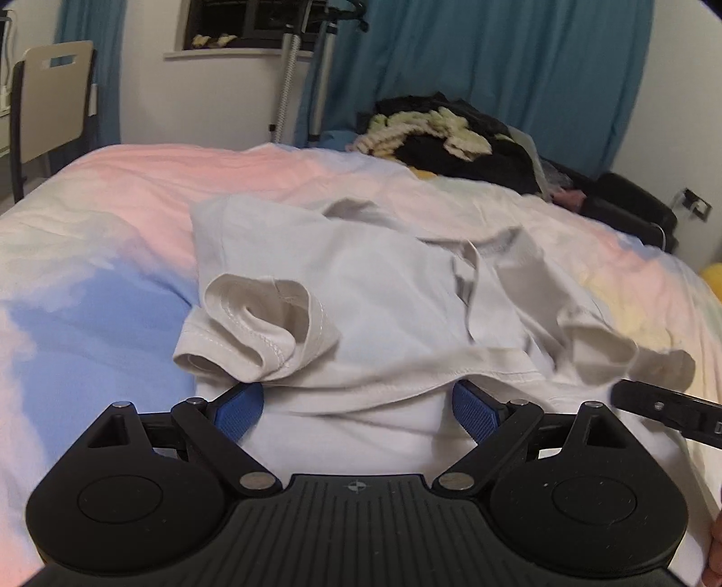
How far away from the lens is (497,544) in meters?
0.043

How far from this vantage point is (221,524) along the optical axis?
48 mm

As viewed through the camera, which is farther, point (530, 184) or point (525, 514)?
point (530, 184)

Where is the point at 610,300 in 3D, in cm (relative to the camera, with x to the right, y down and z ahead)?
(32.8, -0.3, 34.6)

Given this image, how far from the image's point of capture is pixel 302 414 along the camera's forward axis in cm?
14.8

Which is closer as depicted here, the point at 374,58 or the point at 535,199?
the point at 535,199

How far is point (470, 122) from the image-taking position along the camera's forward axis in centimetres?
111.3

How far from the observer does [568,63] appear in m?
1.096

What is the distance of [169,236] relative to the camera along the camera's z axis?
25.5 cm

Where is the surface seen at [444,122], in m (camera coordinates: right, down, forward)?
(0.321, -0.659, 1.083)

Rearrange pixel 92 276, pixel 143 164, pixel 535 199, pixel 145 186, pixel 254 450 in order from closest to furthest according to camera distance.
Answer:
pixel 254 450 < pixel 92 276 < pixel 145 186 < pixel 143 164 < pixel 535 199

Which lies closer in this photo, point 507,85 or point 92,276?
point 92,276

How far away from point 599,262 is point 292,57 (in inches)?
41.50

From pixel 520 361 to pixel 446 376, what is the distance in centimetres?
5.1

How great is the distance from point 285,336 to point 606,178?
1.984 m

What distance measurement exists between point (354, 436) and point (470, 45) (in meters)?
1.616

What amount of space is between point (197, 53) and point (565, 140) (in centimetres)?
184.5

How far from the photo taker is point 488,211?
1.527 feet

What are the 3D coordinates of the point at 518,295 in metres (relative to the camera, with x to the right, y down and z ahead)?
(0.133, -0.006, 0.254)

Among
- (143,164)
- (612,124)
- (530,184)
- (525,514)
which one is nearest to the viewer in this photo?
(525,514)

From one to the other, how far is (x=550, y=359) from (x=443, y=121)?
1.147 metres

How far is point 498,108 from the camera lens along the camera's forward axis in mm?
1288

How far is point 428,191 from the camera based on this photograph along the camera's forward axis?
453 millimetres
